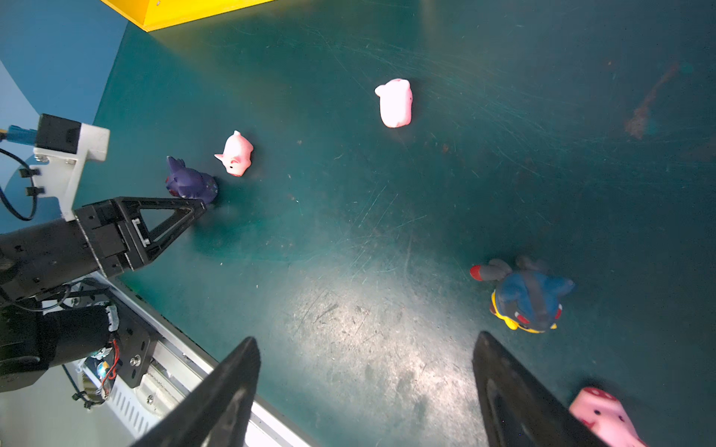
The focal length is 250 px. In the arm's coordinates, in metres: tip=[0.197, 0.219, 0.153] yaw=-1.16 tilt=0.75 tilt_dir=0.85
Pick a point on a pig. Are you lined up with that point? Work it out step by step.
Pig: pixel (235, 157)
Spot straight below the gripper: (415, 297)
Gap right in the image ≈ -0.204 m
Gap up in the image ≈ 0.146 m
Image right, in the arm's axes = (cos(yaw), sin(yaw)) = (cos(-1.16), sin(-1.16)) = (0.399, -0.917)
Image up, in the arm's axes = (-sin(yaw), cos(yaw)) = (0.917, 0.399)
Move = gap right × image right + gap up × image up = -0.204 × (0.399, -0.917) + 0.146 × (0.917, 0.399) = (0.052, 0.245) m
New position = tip + move = (0.197, 0.219) + (0.052, 0.245) = (0.249, 0.464) m
Length of the move = √(0.052² + 0.245²) = 0.250 m
Lined up (within 0.02 m)? 0.250 ≥ 0.02, so no
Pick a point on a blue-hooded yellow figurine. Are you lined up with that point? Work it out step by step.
Blue-hooded yellow figurine: pixel (528, 292)
Spot straight below the gripper: (415, 297)
Gap right in the image ≈ 0.075 m
Gap up in the image ≈ 0.013 m
Image right, in the arm's axes = (cos(yaw), sin(yaw)) = (cos(-1.16), sin(-1.16)) = (0.399, -0.917)
Image up, in the arm's axes = (-sin(yaw), cos(yaw)) = (0.917, 0.399)
Move = gap right × image right + gap up × image up = 0.075 × (0.399, -0.917) + 0.013 × (0.917, 0.399) = (0.042, -0.064) m
New position = tip + move = (0.197, 0.219) + (0.042, -0.064) = (0.239, 0.155) m
Length of the move = √(0.042² + (-0.064)²) = 0.077 m
Lined up (within 0.02 m)? 0.077 ≥ 0.02, so no
